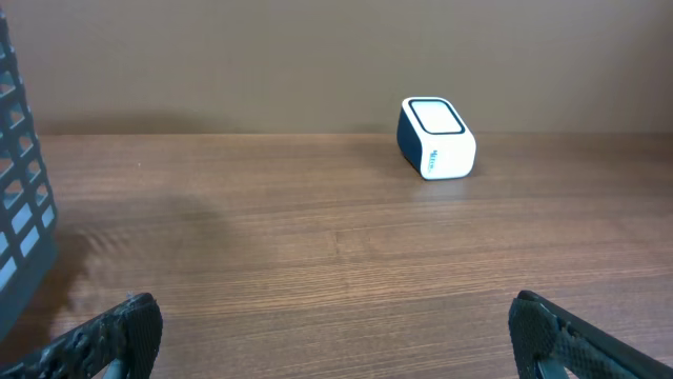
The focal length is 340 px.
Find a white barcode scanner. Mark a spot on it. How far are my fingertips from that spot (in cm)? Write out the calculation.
Where the fingertips would meet: at (335, 311), depth ≈ 9.5 cm
White barcode scanner: at (435, 138), depth ≈ 47.9 cm
Forward = object depth − fingertip depth = 47.9 − 9.5 = 38.4 cm
Right of the fingertips ≈ 13.8 cm
Down from the fingertips ≈ -10.7 cm
Total distance = √(forward² + right² + down²) = √(38.4² + 13.8² + (-10.7)²) = 42.2 cm
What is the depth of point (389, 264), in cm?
34.6
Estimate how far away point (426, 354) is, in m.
0.265
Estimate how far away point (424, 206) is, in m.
0.440
